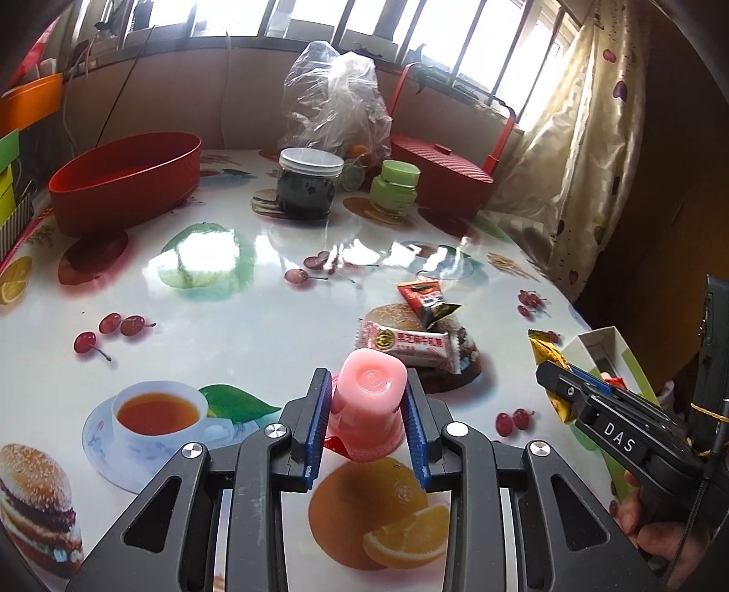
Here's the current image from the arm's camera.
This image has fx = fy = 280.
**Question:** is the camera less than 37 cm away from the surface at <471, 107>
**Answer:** no

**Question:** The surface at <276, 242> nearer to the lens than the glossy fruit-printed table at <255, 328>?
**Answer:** no

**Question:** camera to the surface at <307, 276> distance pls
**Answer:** around 22.1 cm

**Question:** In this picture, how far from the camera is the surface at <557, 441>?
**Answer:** around 16.7 cm

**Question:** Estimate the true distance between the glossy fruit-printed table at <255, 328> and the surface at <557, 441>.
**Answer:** around 24.8 cm

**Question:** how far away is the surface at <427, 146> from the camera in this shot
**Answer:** around 42.5 cm

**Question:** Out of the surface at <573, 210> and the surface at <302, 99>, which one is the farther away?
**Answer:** the surface at <573, 210>

